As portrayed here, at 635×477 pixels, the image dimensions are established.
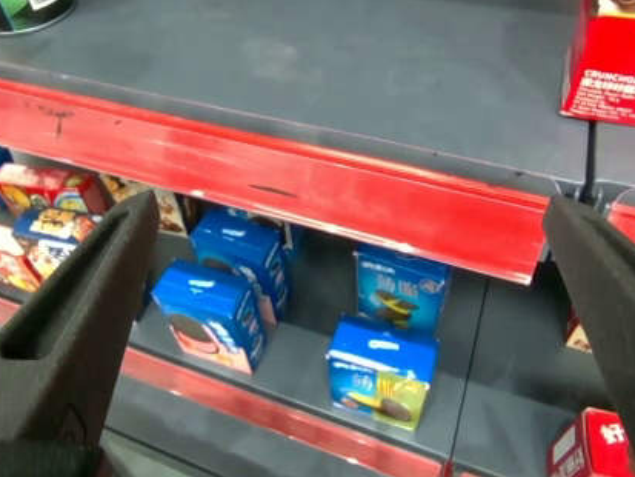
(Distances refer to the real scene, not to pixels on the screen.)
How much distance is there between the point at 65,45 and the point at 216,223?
330 mm

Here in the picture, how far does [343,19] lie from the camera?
30.6 cm

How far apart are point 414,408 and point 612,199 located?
0.376m

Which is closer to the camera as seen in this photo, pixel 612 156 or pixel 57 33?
pixel 612 156

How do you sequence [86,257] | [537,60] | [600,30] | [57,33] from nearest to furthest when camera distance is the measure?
[86,257] < [600,30] < [537,60] < [57,33]

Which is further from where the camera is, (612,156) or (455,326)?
(455,326)

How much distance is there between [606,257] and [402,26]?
235 millimetres

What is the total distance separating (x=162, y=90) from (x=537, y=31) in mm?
212

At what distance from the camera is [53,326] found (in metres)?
0.085

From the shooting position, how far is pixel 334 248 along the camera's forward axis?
71.6 cm

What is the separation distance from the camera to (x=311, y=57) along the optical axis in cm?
28.0

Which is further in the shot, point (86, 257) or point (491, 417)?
point (491, 417)

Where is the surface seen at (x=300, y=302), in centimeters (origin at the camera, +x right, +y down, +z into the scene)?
(-2.3, 8.4, 67.1)

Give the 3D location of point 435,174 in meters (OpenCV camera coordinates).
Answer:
(0.052, -0.028, 0.220)

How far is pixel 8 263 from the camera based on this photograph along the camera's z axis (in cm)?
65.5

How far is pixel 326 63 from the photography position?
27.4 cm

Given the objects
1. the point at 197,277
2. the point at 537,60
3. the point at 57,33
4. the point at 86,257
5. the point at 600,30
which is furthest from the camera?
the point at 197,277

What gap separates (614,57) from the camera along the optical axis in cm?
19.7

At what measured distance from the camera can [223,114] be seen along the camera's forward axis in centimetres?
25.3

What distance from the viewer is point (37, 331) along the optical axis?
0.083m

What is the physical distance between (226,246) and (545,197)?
438mm

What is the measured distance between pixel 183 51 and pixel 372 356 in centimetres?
32.7

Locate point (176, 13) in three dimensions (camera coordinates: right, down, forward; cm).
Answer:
(-9.3, -14.8, 32.5)
